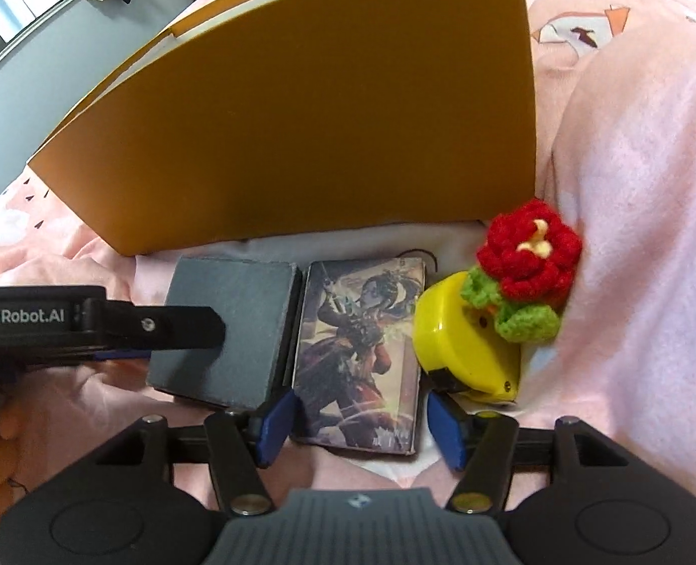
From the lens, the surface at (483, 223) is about 17 centimeters away.
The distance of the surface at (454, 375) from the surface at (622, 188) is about 9 centimeters.
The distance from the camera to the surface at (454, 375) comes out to 13 centimeters.
